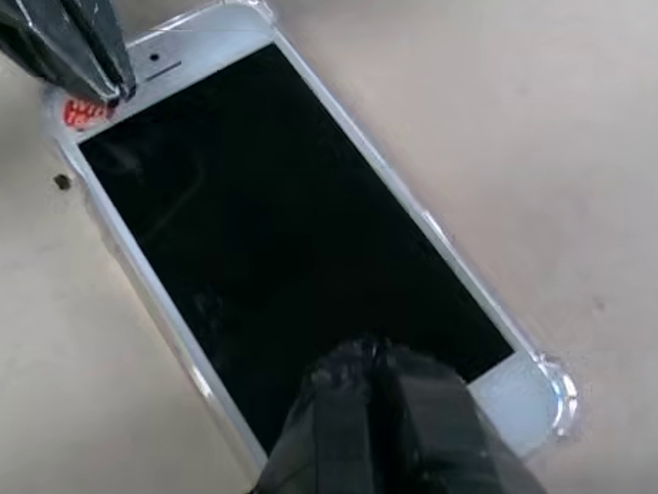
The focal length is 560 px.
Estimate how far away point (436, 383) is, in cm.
7.9
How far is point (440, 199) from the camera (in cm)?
12.2
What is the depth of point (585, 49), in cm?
13.2
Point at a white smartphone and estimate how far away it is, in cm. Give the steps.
Position in the image: (221, 157)
Edge pixels: (183, 361), (403, 184)
Apparent size = √((403 - 183)² + (361 - 184)²) = 282 px
Actual size ≈ 5.8 cm
Depth = focal length · actual size / apparent size = 560 · 5.8 / 282 = 11.5 cm
